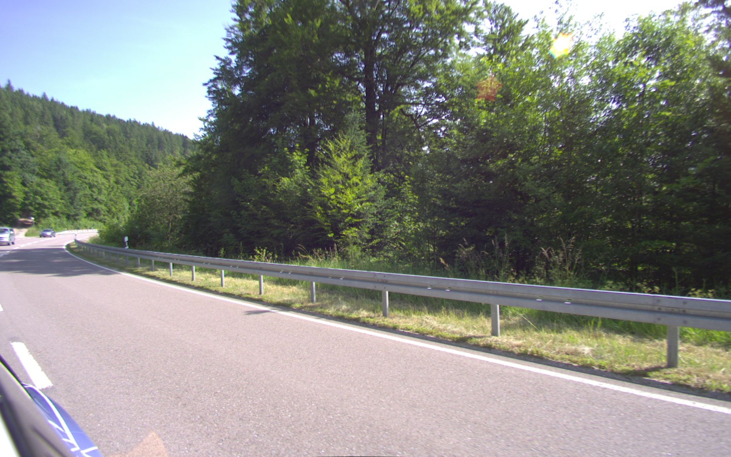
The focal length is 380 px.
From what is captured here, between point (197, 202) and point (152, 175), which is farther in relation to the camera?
point (152, 175)

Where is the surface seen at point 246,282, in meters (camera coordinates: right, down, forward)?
(-3.63, 1.70, 12.14)

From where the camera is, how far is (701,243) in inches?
339

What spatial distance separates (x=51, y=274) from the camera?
47.0 ft

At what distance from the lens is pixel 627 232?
958 cm

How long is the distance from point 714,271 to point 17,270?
2382 cm

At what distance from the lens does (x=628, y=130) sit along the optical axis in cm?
899

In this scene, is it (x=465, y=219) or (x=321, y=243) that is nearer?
(x=465, y=219)

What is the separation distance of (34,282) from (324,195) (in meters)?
10.1

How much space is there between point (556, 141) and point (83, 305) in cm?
1315

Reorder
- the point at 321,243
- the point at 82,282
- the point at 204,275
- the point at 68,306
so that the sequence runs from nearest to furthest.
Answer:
the point at 68,306, the point at 82,282, the point at 204,275, the point at 321,243

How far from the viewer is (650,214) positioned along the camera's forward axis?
9.83 meters

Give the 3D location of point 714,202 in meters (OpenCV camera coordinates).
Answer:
(7.81, -0.52, 8.37)

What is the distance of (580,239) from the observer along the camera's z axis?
9.50 m

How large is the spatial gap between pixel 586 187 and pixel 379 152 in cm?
1278

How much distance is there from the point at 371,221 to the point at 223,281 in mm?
6344

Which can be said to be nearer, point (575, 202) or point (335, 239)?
point (575, 202)

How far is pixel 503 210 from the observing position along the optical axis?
10976mm

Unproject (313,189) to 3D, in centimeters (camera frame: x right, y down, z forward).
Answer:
(-192, -153, 1574)

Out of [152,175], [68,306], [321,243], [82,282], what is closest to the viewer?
[68,306]

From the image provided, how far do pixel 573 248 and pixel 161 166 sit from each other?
6429 centimetres

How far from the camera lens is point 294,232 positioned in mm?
16844

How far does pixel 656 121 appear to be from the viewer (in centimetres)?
972
